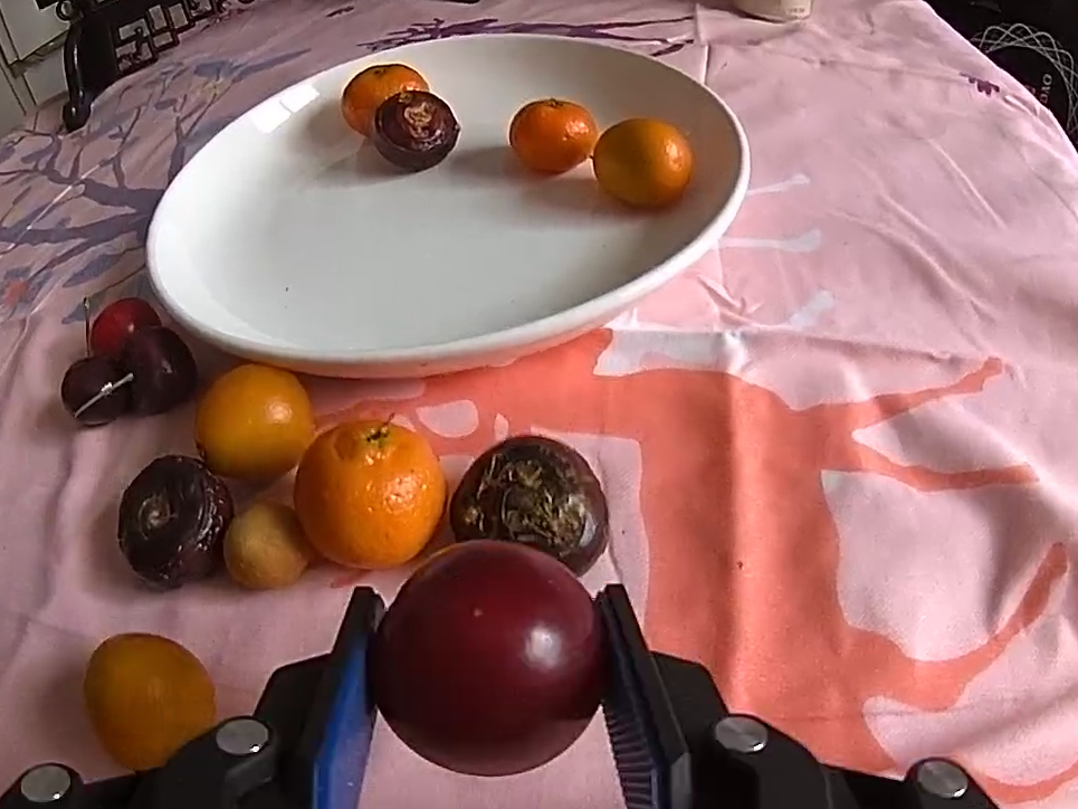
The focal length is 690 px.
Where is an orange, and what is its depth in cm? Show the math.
Location: (370, 486)
Endpoints: (294, 495), (445, 495)
Apparent span = 445 − 294 = 151 px
Real span ≈ 3.9 cm
Depth = focal length × real span ÷ apparent span = 690 × 3.9 ÷ 151 = 17.8 cm
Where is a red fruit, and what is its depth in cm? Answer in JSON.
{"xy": [488, 663], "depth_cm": 9.6}
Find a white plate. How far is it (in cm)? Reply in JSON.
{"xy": [295, 249], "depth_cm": 28.0}
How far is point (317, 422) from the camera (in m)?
0.22
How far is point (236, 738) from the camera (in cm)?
7.4
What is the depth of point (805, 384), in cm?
20.4
